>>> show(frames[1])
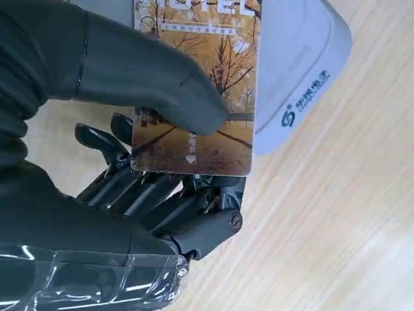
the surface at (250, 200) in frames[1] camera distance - 0.203 m.
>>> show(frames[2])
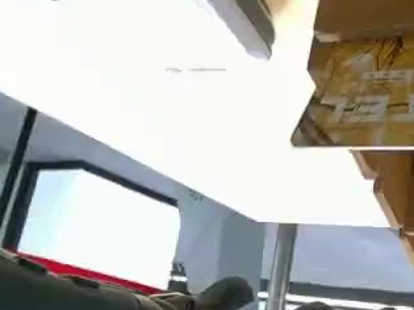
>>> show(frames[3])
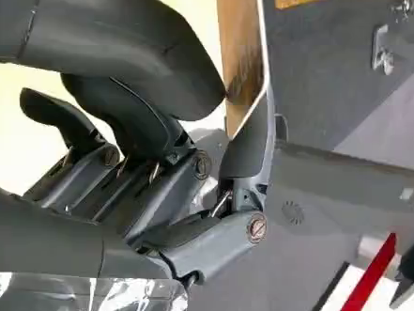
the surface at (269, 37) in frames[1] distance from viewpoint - 0.143 m.
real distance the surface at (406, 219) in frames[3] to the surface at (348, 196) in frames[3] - 0.186 m.
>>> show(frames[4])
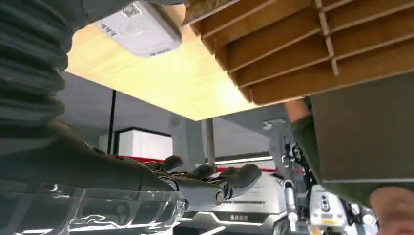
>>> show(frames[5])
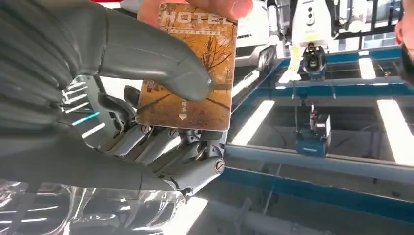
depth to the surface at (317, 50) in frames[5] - 1.801 m.
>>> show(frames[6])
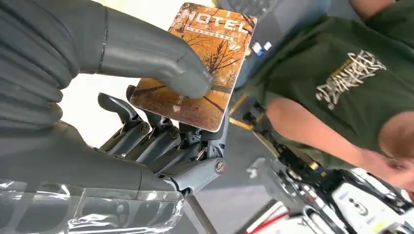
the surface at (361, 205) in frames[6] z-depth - 1.510 m.
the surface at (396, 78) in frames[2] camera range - 0.123 m.
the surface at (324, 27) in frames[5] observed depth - 1.589 m.
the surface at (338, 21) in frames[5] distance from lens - 1.596 m.
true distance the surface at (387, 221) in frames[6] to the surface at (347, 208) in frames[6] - 0.229 m.
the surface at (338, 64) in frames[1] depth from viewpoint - 0.144 m.
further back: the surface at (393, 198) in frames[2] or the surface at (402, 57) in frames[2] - The surface at (393, 198) in frames[2].
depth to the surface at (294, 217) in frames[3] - 1.438 m.
